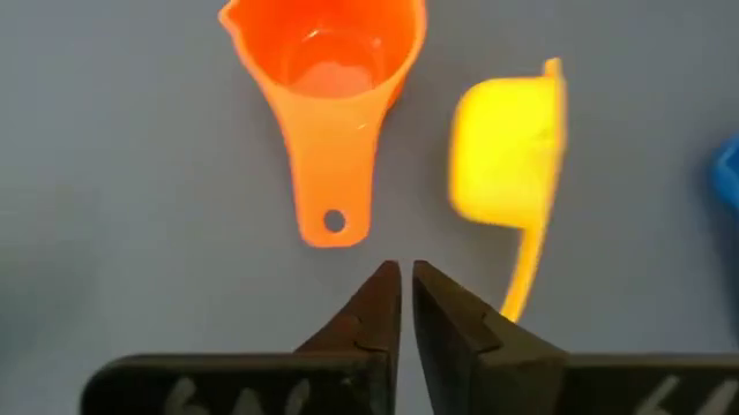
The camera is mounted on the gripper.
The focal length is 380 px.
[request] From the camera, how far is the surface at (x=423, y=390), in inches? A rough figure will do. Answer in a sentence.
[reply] The surface at (x=423, y=390) sits 8 inches from the camera.
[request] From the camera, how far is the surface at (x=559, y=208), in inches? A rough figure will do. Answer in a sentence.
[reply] The surface at (x=559, y=208) sits 8 inches from the camera.
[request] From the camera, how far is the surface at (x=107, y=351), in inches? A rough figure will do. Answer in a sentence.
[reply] The surface at (x=107, y=351) sits 7 inches from the camera.
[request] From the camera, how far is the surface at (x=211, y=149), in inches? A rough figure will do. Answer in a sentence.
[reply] The surface at (x=211, y=149) sits 8 inches from the camera.
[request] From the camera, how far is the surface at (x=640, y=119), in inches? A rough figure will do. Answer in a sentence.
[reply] The surface at (x=640, y=119) sits 9 inches from the camera.
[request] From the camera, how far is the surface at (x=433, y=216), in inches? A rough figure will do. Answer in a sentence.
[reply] The surface at (x=433, y=216) sits 8 inches from the camera.
